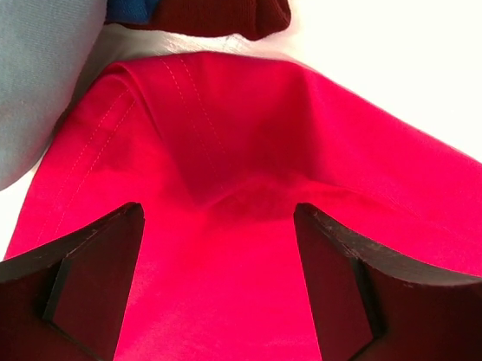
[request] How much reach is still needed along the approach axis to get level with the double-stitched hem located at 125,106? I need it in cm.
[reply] About 3.8cm
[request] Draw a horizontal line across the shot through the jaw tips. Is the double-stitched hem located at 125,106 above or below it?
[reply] Above
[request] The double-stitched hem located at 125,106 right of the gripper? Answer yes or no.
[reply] No
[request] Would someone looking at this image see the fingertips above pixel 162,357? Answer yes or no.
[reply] Yes
